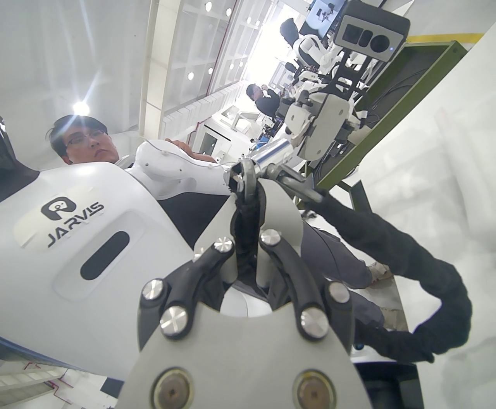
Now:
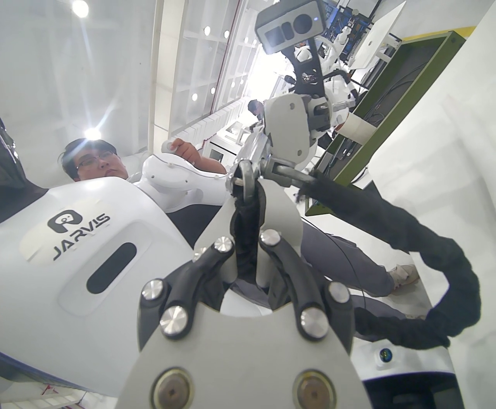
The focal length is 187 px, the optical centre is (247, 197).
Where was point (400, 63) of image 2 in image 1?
[401, 65]
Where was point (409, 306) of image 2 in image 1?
[383, 300]
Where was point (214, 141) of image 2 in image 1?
[208, 124]
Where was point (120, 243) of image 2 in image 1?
[113, 231]
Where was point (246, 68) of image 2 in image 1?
[246, 50]
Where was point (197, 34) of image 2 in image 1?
[198, 9]
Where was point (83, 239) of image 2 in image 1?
[77, 227]
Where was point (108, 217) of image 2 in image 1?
[102, 206]
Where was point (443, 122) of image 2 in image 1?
[433, 133]
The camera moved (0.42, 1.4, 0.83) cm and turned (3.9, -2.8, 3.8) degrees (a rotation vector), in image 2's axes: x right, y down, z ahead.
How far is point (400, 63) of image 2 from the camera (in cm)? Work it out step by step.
In image 1: (401, 65)
Lens distortion: too large to triangulate
Depth ≈ 68.2 cm
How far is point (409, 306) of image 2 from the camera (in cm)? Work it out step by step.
In image 1: (383, 300)
Lens distortion: too large to triangulate
Depth ≈ 89.0 cm
